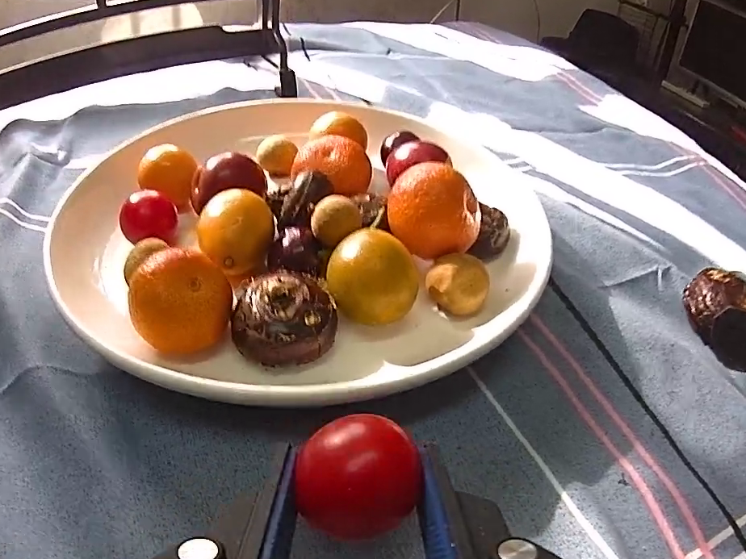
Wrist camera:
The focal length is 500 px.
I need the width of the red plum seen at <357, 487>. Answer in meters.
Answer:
0.028
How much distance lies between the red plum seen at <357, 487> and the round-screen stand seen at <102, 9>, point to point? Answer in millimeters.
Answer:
491
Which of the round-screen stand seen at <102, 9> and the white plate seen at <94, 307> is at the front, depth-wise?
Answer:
white plate
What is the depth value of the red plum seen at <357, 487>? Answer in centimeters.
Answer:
10.1
